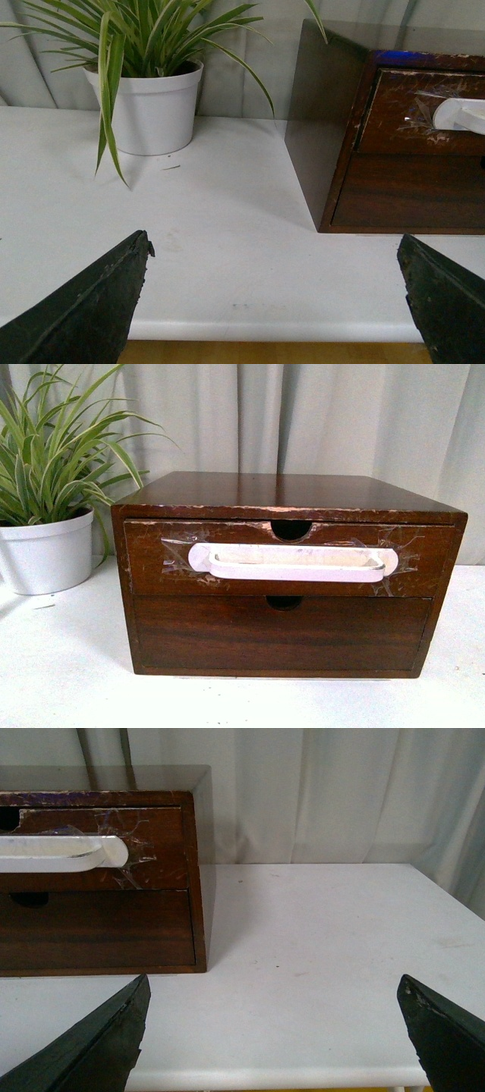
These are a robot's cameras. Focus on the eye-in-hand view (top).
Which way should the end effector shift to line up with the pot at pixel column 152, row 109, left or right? left
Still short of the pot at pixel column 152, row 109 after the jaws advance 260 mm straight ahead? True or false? true
